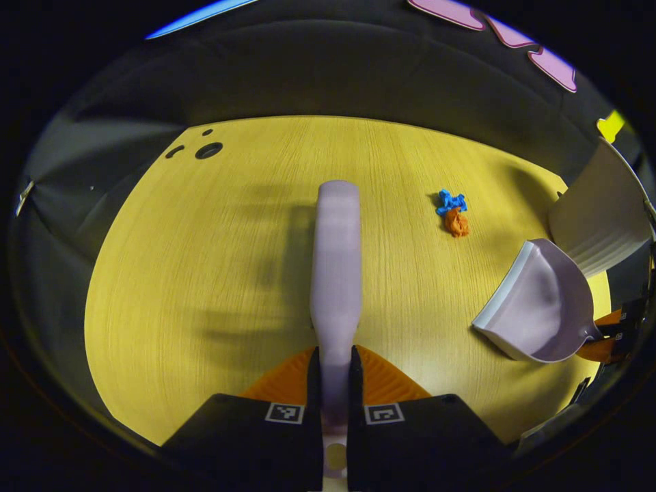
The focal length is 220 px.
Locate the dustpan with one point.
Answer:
(538, 303)

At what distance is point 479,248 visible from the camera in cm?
23.5

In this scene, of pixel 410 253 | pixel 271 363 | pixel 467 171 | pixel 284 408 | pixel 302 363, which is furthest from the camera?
pixel 467 171

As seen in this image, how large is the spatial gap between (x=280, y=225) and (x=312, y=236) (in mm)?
40

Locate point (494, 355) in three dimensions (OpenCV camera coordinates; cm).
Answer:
(19.2, 14.4, 16.7)

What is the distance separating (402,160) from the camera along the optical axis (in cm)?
30.4

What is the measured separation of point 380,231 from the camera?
0.791 ft

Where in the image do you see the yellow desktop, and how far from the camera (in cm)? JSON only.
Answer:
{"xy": [186, 273], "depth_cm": 20.8}

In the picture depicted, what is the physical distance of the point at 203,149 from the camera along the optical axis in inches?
12.56

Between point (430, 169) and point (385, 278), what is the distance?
0.725 ft

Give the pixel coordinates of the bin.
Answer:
[600, 212]

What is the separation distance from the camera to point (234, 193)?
0.26m

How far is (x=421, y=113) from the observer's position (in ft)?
1.08

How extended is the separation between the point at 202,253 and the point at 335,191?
0.17 meters

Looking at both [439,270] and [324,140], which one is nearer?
[439,270]

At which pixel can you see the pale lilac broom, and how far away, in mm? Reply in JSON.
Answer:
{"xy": [337, 260], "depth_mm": 139}

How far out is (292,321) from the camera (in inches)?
7.47

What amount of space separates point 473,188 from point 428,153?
0.10 meters

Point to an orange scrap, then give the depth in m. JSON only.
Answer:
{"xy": [453, 213], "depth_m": 0.239}

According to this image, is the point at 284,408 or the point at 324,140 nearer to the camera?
the point at 284,408

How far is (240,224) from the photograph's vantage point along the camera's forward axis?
24.0 centimetres

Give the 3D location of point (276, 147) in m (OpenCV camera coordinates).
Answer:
(-0.083, -0.178, 0.309)
